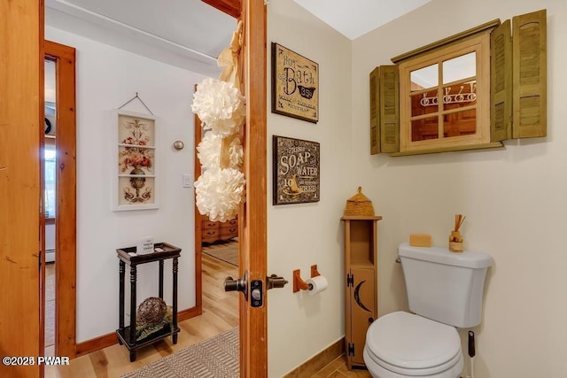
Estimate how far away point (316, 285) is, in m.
1.586
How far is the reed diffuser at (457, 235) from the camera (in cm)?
147.7
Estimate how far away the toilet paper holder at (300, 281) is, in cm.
158.7
